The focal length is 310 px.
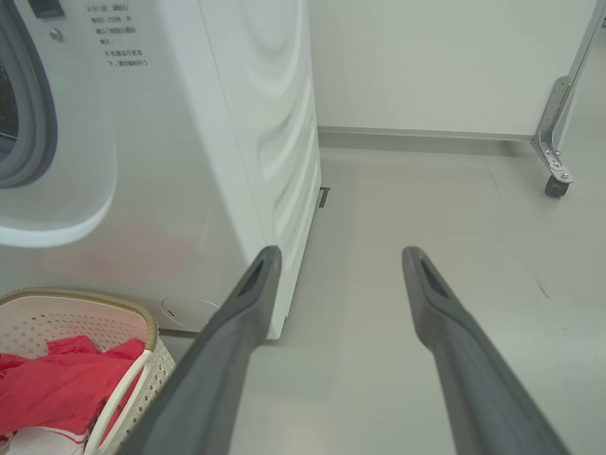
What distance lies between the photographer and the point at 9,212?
405 millimetres

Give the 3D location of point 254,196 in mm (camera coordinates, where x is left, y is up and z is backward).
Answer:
(58, 36, -377)

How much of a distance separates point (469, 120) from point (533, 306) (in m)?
0.543

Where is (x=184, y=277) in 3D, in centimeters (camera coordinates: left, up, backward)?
(15.5, -6.5, -40.9)

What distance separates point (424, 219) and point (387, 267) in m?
0.184

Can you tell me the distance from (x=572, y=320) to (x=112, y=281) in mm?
753

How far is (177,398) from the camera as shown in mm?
60

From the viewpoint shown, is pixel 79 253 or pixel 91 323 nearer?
pixel 79 253

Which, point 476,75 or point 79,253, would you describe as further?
point 476,75

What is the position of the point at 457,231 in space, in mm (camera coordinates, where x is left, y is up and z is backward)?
(-355, -8, -690)

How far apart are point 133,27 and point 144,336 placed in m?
0.399

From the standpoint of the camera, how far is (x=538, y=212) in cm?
70.8

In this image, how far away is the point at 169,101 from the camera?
24.8 centimetres

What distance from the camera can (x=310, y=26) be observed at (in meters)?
0.775

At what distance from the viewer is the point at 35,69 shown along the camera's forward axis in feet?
0.884

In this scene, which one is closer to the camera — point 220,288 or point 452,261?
point 220,288

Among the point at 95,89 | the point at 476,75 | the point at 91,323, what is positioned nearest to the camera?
the point at 95,89

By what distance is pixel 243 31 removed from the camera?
0.328 metres

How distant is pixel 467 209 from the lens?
0.743 metres

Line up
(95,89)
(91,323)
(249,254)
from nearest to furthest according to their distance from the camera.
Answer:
1. (95,89)
2. (249,254)
3. (91,323)

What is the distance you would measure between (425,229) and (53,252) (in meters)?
0.675

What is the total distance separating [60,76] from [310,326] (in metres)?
0.462

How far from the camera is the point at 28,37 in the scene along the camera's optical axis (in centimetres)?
25.3
